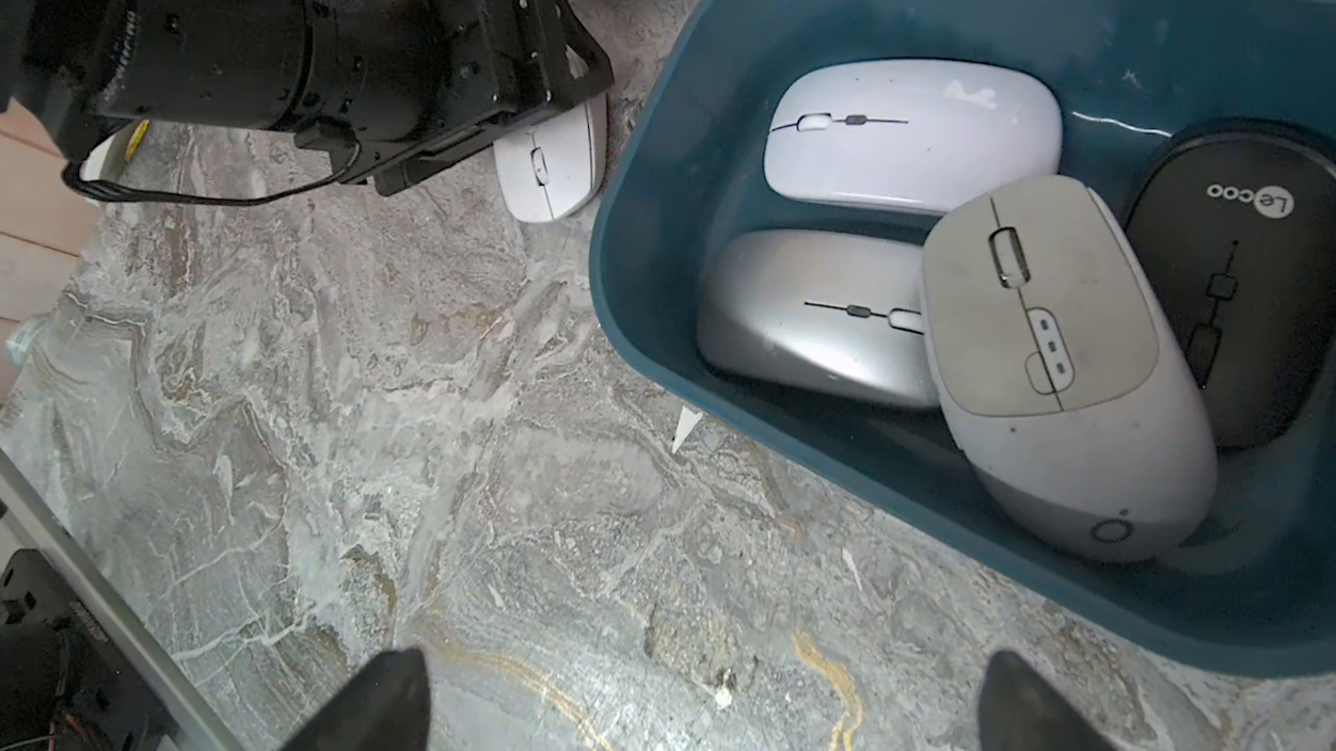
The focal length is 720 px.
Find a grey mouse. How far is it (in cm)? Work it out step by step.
Pixel: (810, 299)
Edges: (813, 389), (837, 233)
Span in the image = √((837 − 813)² + (389 − 233)²) = 158 px
Real span ≈ 5.6 cm
Depth = focal length × real span / span in the image = 720 × 5.6 / 158 = 25.5 cm
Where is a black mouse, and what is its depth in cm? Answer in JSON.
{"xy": [1244, 210], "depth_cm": 21.6}
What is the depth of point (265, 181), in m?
0.491
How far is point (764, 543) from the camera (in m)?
0.275
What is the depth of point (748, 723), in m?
0.258
